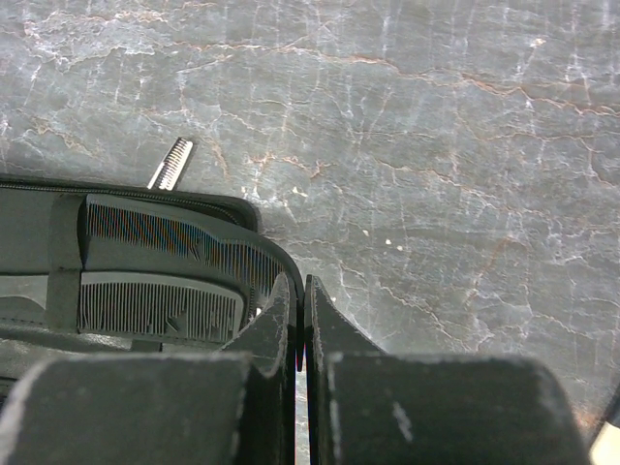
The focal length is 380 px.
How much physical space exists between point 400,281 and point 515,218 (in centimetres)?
7.0

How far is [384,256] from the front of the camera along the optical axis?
21.3cm

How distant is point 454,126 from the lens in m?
0.21

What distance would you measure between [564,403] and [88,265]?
9.59 inches

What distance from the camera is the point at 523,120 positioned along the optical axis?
201mm

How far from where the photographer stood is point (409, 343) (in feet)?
0.69

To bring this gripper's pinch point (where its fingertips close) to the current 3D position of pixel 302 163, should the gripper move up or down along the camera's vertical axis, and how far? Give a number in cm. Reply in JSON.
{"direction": "up", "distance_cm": 6.1}

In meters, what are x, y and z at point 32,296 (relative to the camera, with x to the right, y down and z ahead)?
(-0.166, 0.038, 0.226)

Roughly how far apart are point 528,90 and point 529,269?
9.6 cm

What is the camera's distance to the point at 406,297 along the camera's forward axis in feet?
0.69

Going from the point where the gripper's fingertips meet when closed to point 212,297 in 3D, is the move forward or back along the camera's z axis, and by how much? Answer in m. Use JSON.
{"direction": "forward", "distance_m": 0.064}

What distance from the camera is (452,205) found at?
0.678 ft

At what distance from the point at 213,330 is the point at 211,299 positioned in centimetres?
1.8

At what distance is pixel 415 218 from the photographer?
0.21m

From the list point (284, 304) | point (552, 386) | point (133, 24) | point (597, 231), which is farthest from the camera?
point (133, 24)

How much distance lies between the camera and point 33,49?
0.819ft

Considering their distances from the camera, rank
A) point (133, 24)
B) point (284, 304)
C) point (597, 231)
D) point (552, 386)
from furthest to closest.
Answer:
1. point (133, 24)
2. point (597, 231)
3. point (284, 304)
4. point (552, 386)

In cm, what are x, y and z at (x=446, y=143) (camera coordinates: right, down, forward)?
(7.6, -4.9, 20.7)

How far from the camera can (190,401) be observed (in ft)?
0.10

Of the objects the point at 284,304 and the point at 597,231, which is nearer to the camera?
the point at 284,304

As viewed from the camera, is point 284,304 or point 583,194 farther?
point 583,194

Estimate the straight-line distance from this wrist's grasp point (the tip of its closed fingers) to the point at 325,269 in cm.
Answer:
7.0

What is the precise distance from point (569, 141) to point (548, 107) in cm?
2.1

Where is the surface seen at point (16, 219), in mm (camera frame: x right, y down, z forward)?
(-175, -8, 226)

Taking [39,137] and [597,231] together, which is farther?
[39,137]

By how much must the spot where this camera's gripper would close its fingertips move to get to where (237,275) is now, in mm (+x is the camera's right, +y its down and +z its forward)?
(-37, 2, 58)
